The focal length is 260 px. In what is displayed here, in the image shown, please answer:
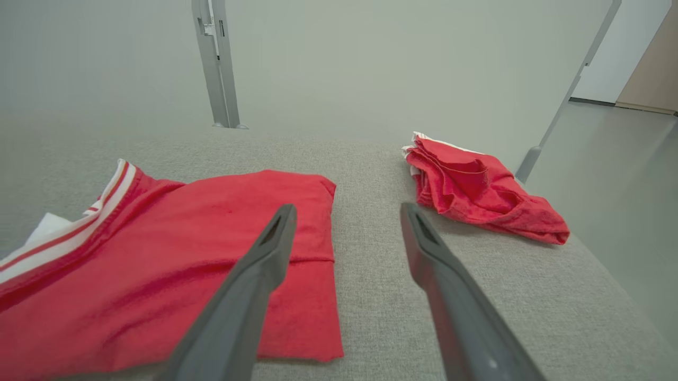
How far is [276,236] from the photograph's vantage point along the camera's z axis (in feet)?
0.29

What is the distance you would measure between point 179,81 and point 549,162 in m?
2.25

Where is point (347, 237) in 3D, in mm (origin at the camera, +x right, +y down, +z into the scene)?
(10, 44, 248)

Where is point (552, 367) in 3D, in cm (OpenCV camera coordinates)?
(15.3, 12.6, 17.7)

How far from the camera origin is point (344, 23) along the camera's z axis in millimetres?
633

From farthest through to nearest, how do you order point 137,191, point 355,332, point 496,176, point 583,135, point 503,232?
point 583,135
point 496,176
point 503,232
point 137,191
point 355,332

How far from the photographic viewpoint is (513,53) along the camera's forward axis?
68.3 centimetres

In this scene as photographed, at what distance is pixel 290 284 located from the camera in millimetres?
171

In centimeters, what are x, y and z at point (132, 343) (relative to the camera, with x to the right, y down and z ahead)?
(-10.9, 8.2, 13.6)

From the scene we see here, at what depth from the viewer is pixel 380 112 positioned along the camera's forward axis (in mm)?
768

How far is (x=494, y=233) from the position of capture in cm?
27.7

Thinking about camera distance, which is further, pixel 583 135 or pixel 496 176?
pixel 583 135

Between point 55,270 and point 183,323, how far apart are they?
9.9cm

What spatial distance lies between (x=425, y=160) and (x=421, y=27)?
50.8 centimetres

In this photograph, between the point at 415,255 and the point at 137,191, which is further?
the point at 137,191

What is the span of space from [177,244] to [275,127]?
2.132 ft

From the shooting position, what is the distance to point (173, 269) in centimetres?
15.6

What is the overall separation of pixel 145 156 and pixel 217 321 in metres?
0.35

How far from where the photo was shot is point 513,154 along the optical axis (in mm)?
864

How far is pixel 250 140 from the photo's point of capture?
40.5cm

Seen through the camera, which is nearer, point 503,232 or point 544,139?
point 503,232

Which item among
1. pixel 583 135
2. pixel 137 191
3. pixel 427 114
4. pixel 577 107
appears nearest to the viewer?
pixel 137 191

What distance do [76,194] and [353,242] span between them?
287 millimetres
